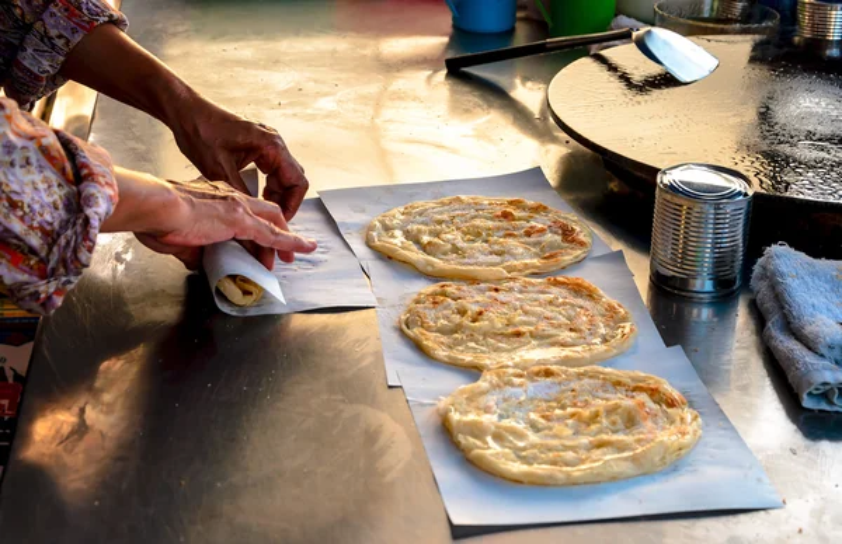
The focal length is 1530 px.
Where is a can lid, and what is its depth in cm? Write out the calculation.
Position in the image: (705, 182)
Edge pixels: (658, 177), (752, 189)
Apparent size = sqrt((752 - 658)**2 + (189 - 177)**2) = 95 px
Actual size ~ 7.2 cm
Depth = focal length * actual size / apparent size = 1530 * 7.2 / 95 = 116.0 cm
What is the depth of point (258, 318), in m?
1.174
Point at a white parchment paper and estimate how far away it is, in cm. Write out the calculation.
Position in the image: (625, 498)
Edge pixels: (431, 464), (759, 464)
Apparent size = 759 - 431 = 328 px
Actual size ~ 21.2 cm
Depth = focal length * actual size / apparent size = 1530 * 21.2 / 328 = 98.9 cm
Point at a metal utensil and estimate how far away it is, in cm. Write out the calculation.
Position in the image: (644, 39)
Edge pixels: (445, 59), (717, 62)
Apparent size = sqrt((717 - 445)**2 + (62 - 59)**2) = 272 px
Actual size ~ 27.2 cm
Depth = focal length * actual size / apparent size = 1530 * 27.2 / 272 = 153.0 cm
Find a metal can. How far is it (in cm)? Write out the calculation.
Position in the image: (700, 230)
Edge pixels: (693, 297), (706, 164)
Apparent size = sqrt((706 - 693)**2 + (297 - 164)**2) = 134 px
Actual size ~ 10.2 cm
Depth = focal length * actual size / apparent size = 1530 * 10.2 / 134 = 116.5 cm
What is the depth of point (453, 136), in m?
1.508
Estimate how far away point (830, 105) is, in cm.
143.5
